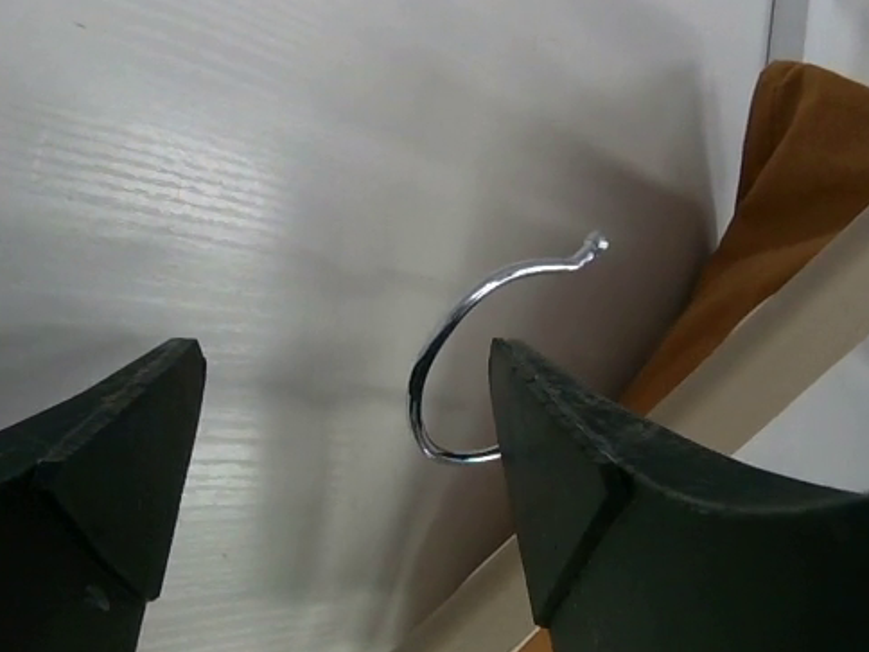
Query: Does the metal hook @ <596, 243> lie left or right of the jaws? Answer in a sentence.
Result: Aligning the TCP with the metal hook @ <596, 243> requires a shift to the right.
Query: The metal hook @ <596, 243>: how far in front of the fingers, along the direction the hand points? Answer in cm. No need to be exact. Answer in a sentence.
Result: The fingertips would draw level with the metal hook @ <596, 243> after a forward move of 11 cm.
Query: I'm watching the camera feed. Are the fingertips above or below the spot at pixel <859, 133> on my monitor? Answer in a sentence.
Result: In the picture, the fingertips are below the spot at pixel <859, 133>.
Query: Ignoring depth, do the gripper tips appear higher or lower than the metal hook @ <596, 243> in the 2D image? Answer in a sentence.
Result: The gripper tips are lower in the 2D image.
